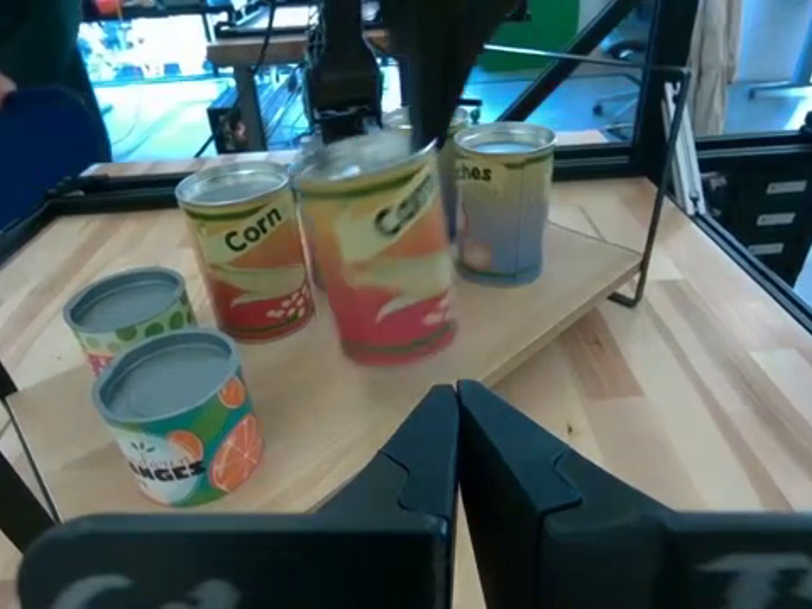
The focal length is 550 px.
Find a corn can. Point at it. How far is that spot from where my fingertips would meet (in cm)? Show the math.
Where the fingertips would meet: pixel (452, 405), depth ≈ 11.0 cm
Corn can: pixel (247, 254), depth ≈ 32.0 cm
Ahead = object depth - fingertip depth = 32.0 - 11.0 = 21.0 cm
Right of the fingertips ≈ -10.0 cm
Down from the fingertips ≈ -5.1 cm
Total distance = √(ahead² + right² + down²) = √(21.0² + (-10.0)² + (-5.1)²) = 23.8 cm
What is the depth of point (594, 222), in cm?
55.8
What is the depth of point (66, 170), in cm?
73.4
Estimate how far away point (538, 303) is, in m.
0.38
